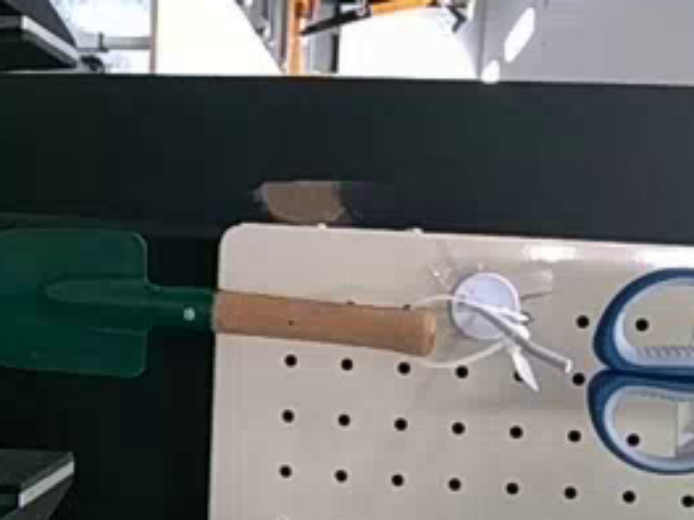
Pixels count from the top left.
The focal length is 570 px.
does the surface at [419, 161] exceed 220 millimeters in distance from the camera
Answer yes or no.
Yes

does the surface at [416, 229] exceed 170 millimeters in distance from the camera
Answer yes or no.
Yes

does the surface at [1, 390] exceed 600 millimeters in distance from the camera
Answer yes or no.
No

